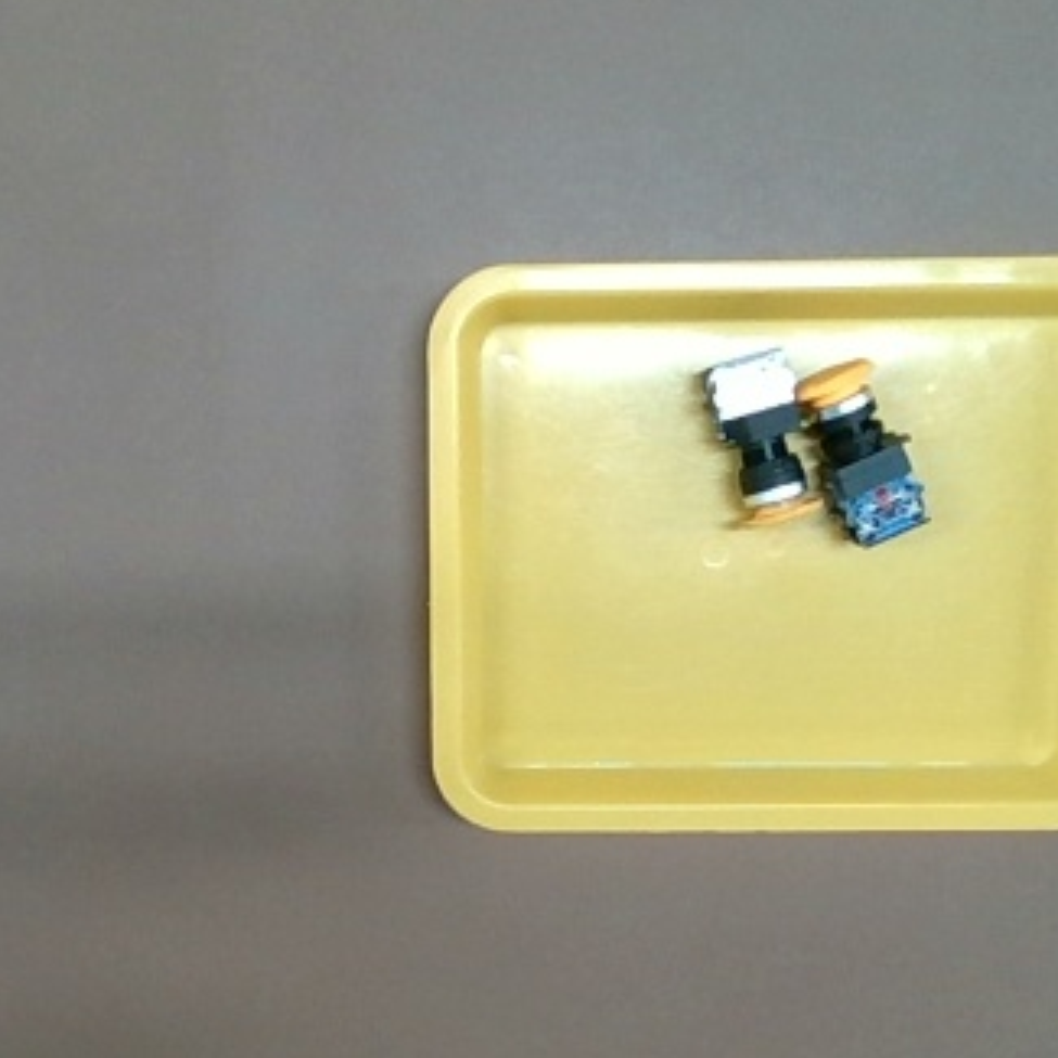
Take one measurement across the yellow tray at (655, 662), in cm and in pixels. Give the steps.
Real size ≈ 26.1 cm
Edges: (804, 265), (804, 828)
Apparent size = 828 − 265 = 563 px
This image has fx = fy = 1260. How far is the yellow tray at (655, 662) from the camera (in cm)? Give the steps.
Distance = focal length × real size ÷ apparent size = 1260 × 26.1 ÷ 563 = 58.4 cm
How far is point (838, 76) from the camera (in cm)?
56.1
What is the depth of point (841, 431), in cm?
56.6
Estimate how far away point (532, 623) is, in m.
0.618
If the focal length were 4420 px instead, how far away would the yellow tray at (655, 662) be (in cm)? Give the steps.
Distance = focal length × real size ÷ apparent size = 4420 × 26.1 ÷ 563 = 204.9 cm
